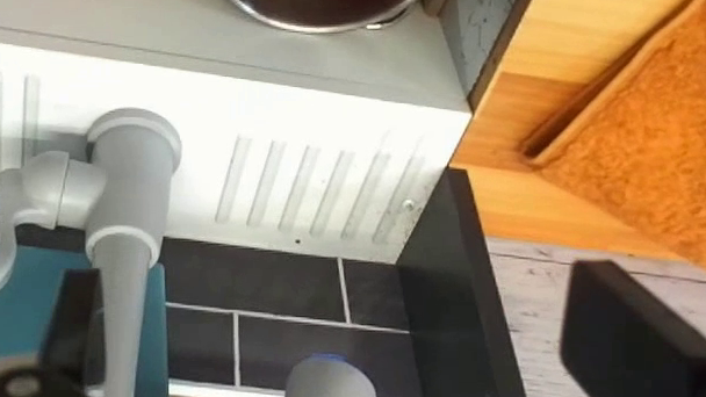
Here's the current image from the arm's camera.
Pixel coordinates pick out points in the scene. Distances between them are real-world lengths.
Please compute the straight-line distance between point (142, 344) and point (76, 112). Answer in a sentence.
It's about 124 mm.
how far away is point (76, 112) from the camera in this shot
Tell me briefly.
409 mm, roughly.
Camera-to-point (317, 275) range? Tell me briefly.
Around 487 mm.
Which has the larger depth value, point (611, 172) or point (142, 344)? Tell me briefly.
Looks like point (611, 172).
What distance separates point (177, 355) from the camera? Tell me briefly.
Roughly 429 mm from the viewpoint.
What's the depth to point (368, 71)? Tell me briefly.
Roughly 439 mm.
Could you estimate how far point (442, 115) is from the camera? Answer in a sentence.
The depth is 436 mm.
Let me check the distance from point (611, 172) to point (317, 275). Tell me briefly.
approx 160 mm
